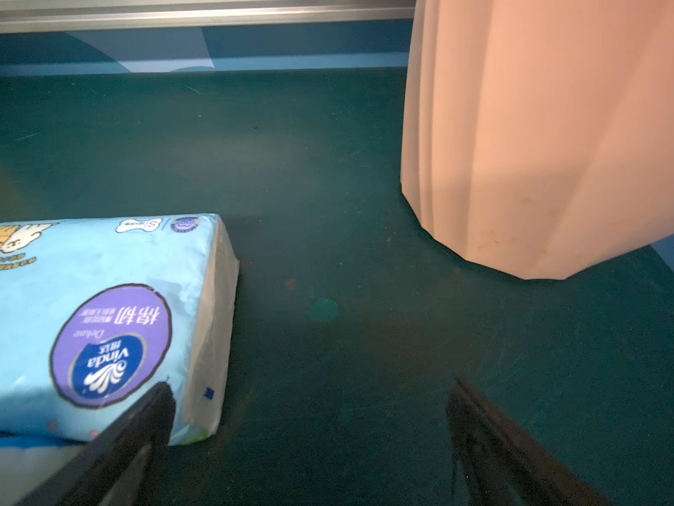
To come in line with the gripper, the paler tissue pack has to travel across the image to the right.
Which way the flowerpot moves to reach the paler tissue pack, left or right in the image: left.
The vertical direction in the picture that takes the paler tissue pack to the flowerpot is up.
